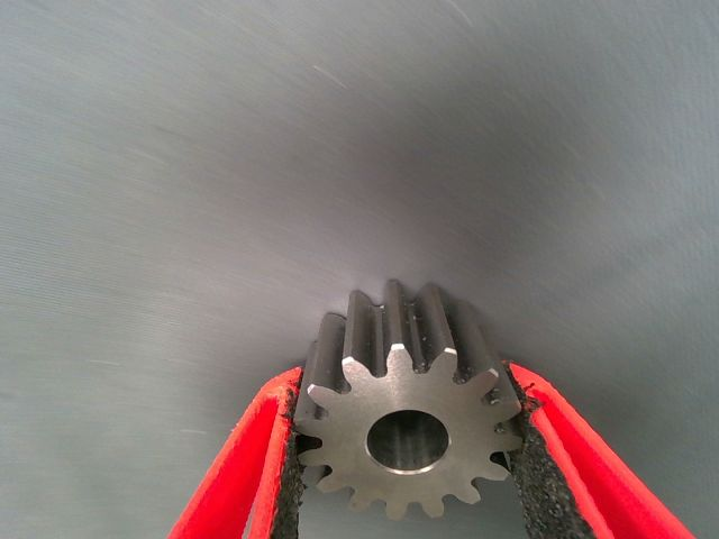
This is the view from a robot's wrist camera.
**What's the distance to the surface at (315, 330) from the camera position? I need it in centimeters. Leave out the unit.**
9.7

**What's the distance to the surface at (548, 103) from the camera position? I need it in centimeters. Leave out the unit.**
7.7

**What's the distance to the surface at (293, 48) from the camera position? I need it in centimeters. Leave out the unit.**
7.4

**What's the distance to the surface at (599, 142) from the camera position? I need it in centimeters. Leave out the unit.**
7.9

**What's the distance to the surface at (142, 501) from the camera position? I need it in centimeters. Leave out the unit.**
12.1

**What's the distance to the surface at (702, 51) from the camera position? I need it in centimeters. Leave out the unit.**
7.3

